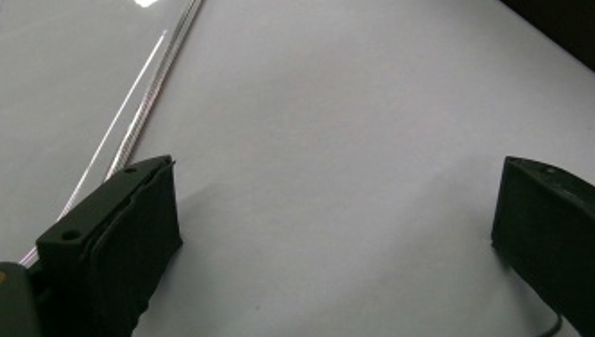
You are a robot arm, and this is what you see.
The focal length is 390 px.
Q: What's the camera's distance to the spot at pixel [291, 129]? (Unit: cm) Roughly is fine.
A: The camera is 12 centimeters from the spot at pixel [291, 129].
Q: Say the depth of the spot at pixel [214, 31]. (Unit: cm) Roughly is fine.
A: About 14 centimeters.
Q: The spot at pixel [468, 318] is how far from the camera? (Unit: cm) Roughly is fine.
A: 9 centimeters, roughly.
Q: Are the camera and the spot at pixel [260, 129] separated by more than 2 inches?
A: yes
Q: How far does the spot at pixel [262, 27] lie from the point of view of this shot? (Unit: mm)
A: About 136 millimeters from the camera.
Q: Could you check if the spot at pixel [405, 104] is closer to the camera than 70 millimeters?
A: no
